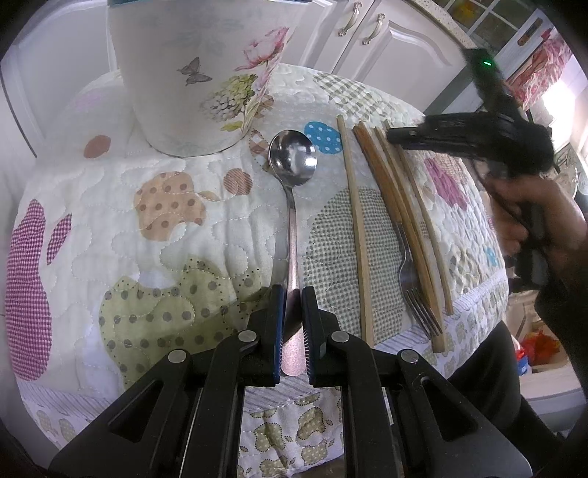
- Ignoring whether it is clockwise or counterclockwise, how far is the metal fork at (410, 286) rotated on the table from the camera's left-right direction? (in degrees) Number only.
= 69
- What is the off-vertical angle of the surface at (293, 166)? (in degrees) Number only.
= 68
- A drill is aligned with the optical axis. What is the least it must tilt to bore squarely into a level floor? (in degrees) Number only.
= 30
